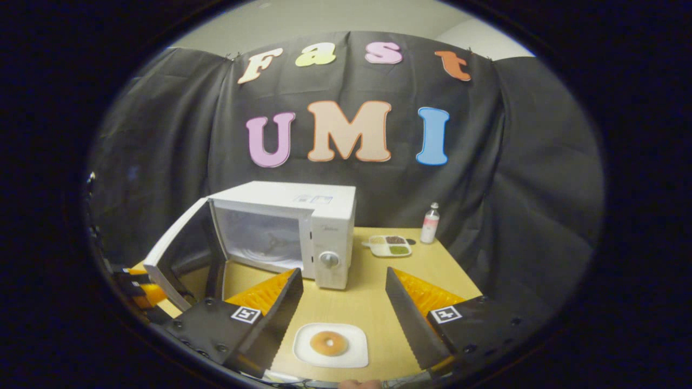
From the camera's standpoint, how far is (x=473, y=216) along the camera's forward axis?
2.538ft

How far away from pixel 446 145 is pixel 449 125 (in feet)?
0.392

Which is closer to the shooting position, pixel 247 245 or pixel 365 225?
pixel 247 245

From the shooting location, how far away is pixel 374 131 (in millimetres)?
689

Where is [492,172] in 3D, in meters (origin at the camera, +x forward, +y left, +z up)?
(0.652, -0.753, 0.151)

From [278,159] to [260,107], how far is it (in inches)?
13.38

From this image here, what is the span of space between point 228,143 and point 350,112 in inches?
26.55

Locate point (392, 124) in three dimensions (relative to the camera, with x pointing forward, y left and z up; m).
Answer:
(0.674, -0.199, 0.365)

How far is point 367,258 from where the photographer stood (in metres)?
0.585

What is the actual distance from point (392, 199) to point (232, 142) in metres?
0.902

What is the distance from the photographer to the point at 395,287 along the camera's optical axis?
0.387ft

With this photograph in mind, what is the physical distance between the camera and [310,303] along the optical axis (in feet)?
1.186

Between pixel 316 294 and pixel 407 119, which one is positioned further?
pixel 407 119

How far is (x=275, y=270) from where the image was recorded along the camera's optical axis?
446 millimetres

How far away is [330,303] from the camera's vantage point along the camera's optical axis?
14.56 inches

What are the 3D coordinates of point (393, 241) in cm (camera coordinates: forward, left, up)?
(68.4, -19.5, -20.6)

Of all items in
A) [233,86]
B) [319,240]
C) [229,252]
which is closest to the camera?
[319,240]

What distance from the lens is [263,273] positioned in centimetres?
45.6

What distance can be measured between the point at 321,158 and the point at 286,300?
71.0 centimetres

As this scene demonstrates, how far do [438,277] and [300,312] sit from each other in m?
0.436

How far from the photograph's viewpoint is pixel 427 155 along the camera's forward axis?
0.700 meters

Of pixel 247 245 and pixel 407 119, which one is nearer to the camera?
pixel 247 245

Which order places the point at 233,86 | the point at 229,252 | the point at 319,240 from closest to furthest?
the point at 319,240 < the point at 229,252 < the point at 233,86
